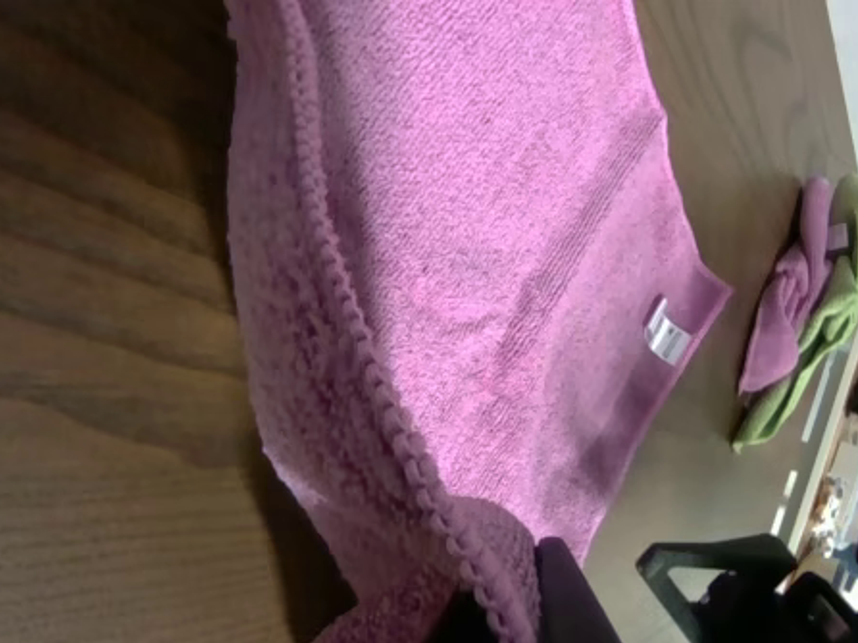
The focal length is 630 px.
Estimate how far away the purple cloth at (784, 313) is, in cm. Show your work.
True size ≈ 18.3 cm
Edge pixels: (756, 389), (831, 188)
Apparent size = sqrt((831 - 756)^2 + (389 - 188)^2) = 215 px
Depth = focal length * true size / apparent size = 630 * 18.3 / 215 = 53.6 cm
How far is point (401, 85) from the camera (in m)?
0.170
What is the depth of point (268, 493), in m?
0.172
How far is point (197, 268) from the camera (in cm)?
13.9
